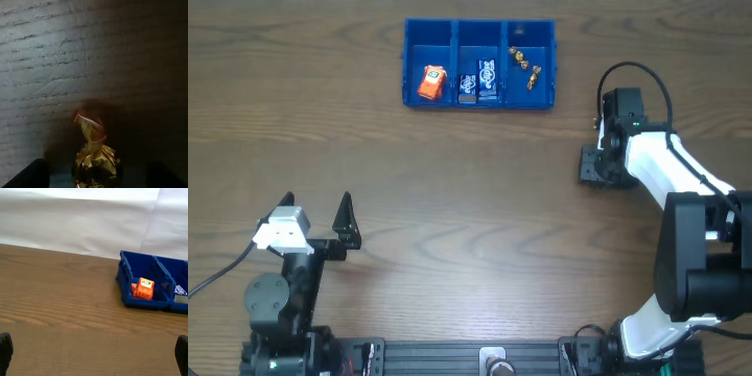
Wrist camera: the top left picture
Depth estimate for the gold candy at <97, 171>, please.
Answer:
It's 8.3 cm away.
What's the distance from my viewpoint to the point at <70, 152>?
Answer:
The depth is 10.0 cm.
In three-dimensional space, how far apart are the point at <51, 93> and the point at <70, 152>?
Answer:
2.8 cm
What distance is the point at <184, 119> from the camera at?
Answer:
9.4 cm, roughly.
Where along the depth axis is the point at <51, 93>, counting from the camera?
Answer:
It's about 9.2 cm away.
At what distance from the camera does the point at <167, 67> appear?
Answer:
That's 8.8 cm.
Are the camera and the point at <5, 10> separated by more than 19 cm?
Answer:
Nope
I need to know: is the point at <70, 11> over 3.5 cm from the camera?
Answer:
Yep
